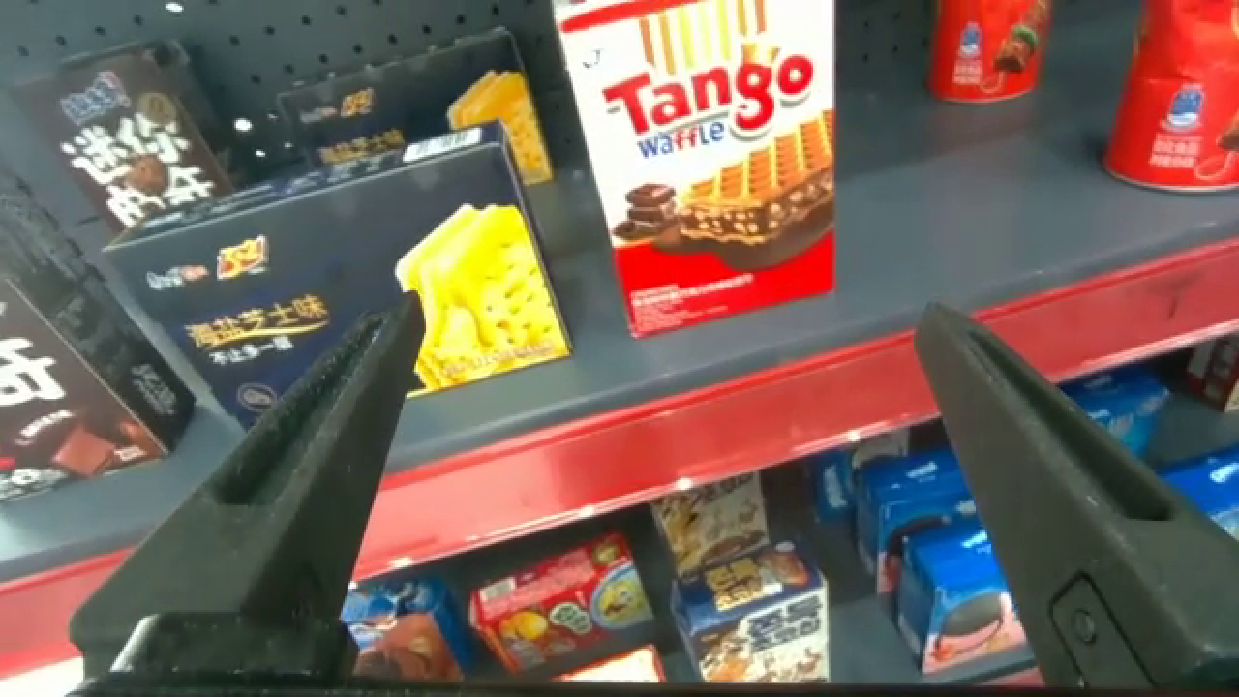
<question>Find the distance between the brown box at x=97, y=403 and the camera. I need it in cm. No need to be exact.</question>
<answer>~29 cm.</answer>
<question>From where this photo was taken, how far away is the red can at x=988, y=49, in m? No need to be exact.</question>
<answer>~0.42 m.</answer>
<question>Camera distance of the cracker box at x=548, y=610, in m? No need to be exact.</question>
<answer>~0.59 m.</answer>
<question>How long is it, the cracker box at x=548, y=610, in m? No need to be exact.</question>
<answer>~0.15 m.</answer>
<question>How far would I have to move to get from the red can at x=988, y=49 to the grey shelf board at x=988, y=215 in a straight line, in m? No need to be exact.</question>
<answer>~0.16 m.</answer>
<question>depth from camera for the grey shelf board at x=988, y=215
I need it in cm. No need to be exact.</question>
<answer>~34 cm.</answer>
